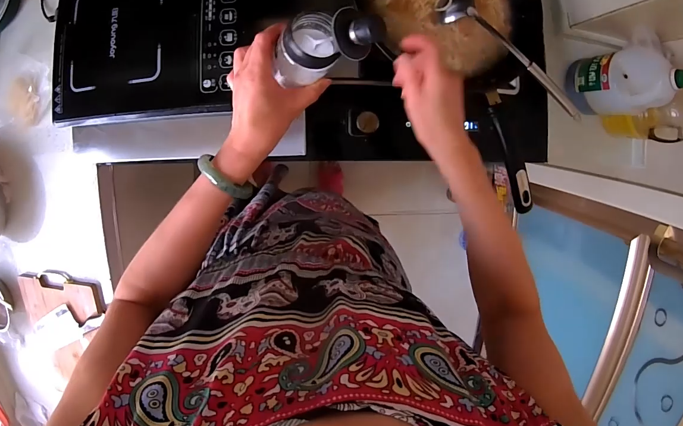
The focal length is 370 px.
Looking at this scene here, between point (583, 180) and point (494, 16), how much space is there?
524 mm

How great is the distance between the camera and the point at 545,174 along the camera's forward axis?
83.7 centimetres

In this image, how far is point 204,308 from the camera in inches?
11.52

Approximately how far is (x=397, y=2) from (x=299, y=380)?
1.797 feet

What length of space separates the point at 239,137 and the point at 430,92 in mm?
200

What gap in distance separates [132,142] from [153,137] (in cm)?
4.1

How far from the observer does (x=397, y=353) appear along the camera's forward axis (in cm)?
25.3

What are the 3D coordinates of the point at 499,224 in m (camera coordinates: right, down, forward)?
(0.176, 0.015, 0.382)

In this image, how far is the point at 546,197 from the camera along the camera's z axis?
944 millimetres

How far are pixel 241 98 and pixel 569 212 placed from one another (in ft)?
3.312

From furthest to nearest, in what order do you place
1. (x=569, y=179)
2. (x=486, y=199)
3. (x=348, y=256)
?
(x=569, y=179) > (x=348, y=256) > (x=486, y=199)

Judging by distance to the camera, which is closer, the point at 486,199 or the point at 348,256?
the point at 486,199

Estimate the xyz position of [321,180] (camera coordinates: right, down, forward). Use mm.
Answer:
(-73, -122, 1370)

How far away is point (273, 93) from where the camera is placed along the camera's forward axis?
1.127 ft

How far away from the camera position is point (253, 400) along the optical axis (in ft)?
0.650

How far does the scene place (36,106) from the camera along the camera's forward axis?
557mm

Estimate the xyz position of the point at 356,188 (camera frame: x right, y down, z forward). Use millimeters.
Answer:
(67, -108, 1594)

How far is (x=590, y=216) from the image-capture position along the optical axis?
36.15 inches

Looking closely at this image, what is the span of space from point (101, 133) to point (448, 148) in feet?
1.727

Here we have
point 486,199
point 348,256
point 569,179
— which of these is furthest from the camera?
point 569,179

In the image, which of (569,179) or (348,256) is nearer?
(348,256)

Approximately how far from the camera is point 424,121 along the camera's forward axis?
1.193ft
